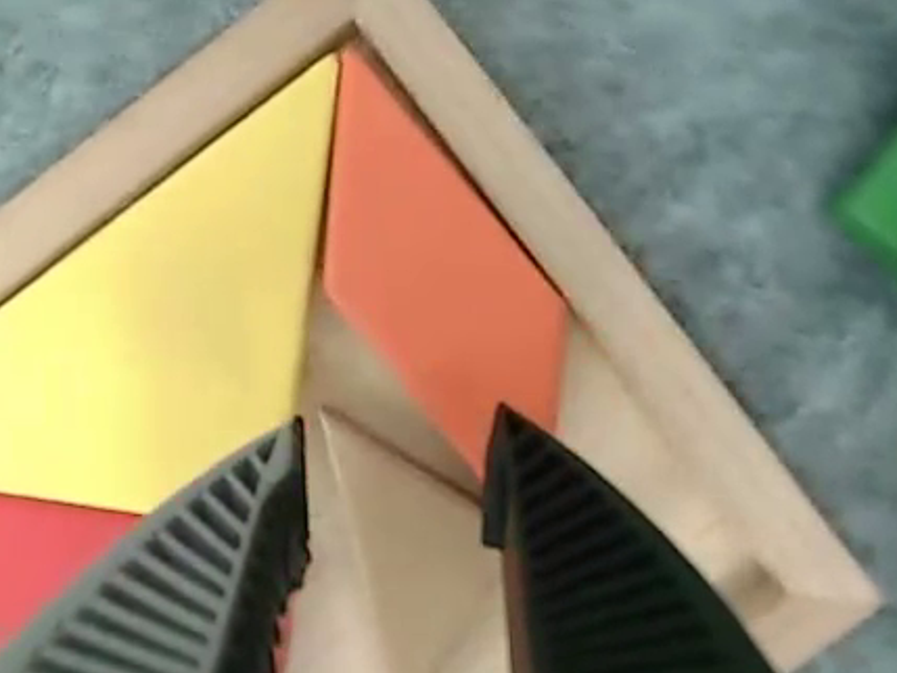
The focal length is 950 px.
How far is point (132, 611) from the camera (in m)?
0.090
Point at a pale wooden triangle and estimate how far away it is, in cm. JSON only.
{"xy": [398, 571], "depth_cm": 13.2}
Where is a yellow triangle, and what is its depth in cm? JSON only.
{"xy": [141, 331], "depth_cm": 12.7}
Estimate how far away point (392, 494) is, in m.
0.131
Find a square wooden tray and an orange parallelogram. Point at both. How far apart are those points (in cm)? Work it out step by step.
Square wooden tray: pixel (619, 308), depth ≈ 13.0 cm
Orange parallelogram: pixel (442, 279), depth ≈ 12.8 cm
Difference across the image ≈ 2.5 cm
Depth difference = 13.0 - 12.8 = 0.2 cm
Total distance = √(difference across the image² + depth difference²) = √(2.5² + 0.2²) = 2.5 cm
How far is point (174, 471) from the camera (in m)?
0.129
